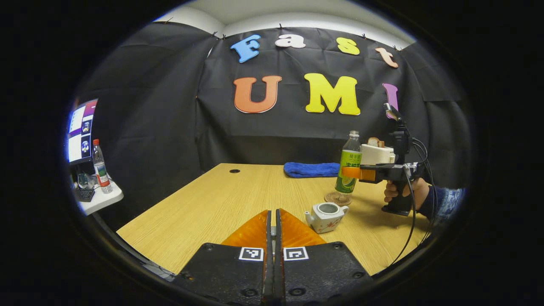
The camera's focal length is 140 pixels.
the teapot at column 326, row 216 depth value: 8.1 inches
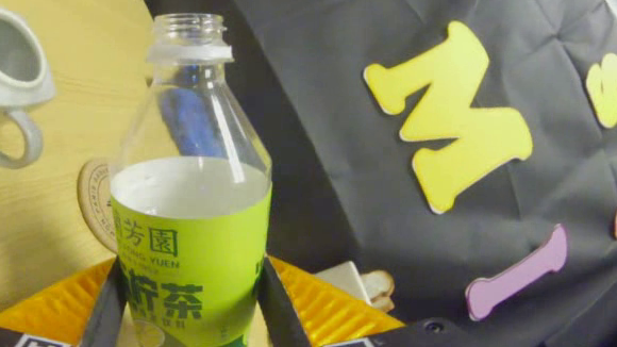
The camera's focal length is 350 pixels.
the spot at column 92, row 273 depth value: 4.4 inches
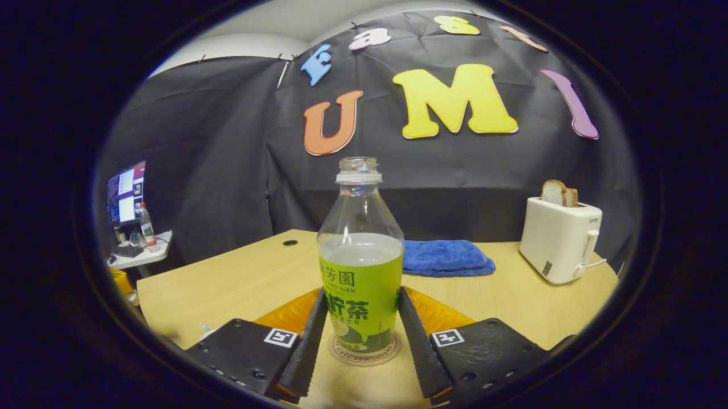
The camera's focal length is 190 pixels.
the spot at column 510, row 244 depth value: 15.8 inches
